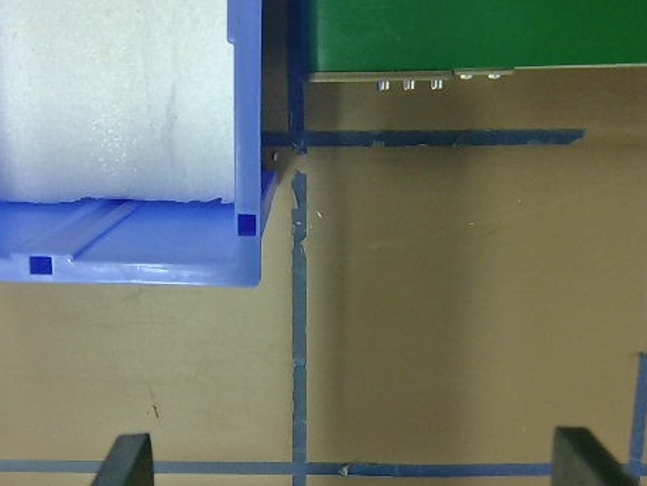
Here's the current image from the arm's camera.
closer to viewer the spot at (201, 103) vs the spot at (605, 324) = spot at (201, 103)
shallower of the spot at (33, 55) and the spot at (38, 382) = spot at (33, 55)
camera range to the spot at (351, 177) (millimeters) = 430
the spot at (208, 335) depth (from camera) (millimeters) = 456
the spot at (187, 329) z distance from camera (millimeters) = 455
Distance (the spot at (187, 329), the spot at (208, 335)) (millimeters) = 15
